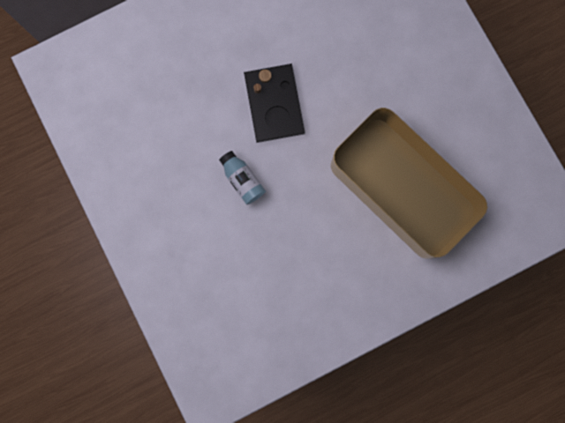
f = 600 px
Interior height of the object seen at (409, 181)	7 centimeters
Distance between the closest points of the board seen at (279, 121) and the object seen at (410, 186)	7 centimeters
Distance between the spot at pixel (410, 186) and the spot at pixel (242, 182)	31 centimeters
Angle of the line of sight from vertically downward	7 degrees
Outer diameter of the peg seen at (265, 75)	2 centimeters
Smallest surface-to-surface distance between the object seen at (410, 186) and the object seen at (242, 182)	13 centimeters
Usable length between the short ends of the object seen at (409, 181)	26 centimeters
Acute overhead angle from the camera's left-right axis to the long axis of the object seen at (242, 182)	54 degrees
